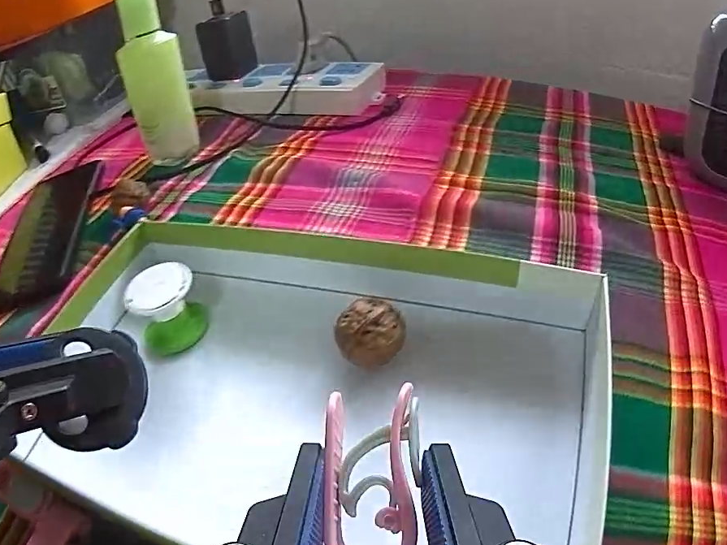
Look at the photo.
- Between the green bottle and the walnut, which one is actually bigger?
- the green bottle
- left or right: which way does the green bottle go to reach the walnut?
- right
- Can you tell me if the green-and-white spool is right or left of the walnut in this shot?
- left
- relative to the camera, is the green bottle farther or closer than the walnut?
- farther
- Look at the green-and-white spool: is the black phone to its left or its right in the photo?
- left
- To end up at the black phone, does the walnut have to move farther from the camera or closer to it?
- farther
